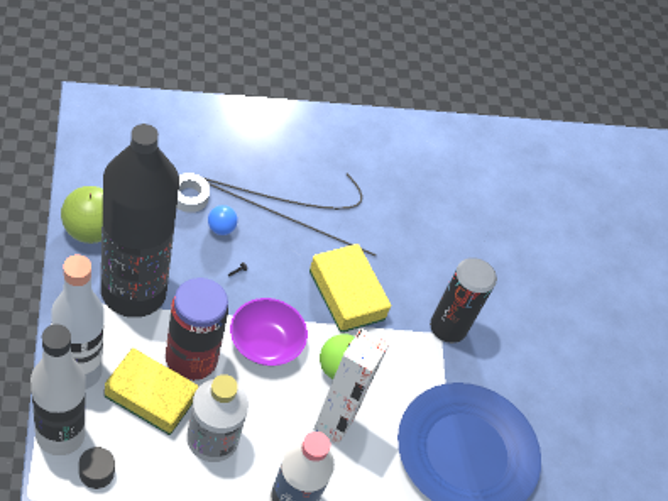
z offset the ball at (222, 220) from the bottle at (58, 395) = 0.32 m.
z offset the spot at pixel (195, 73) from the sponge at (151, 391) = 1.41 m.
z offset the spot at pixel (540, 459) from the spot at pixel (312, 479) = 0.19 m.
z offset the spot at pixel (240, 264) from the spot at pixel (222, 319) = 0.20 m.
spatial distance the sponge at (151, 391) to the spot at pixel (312, 479) = 0.25 m.
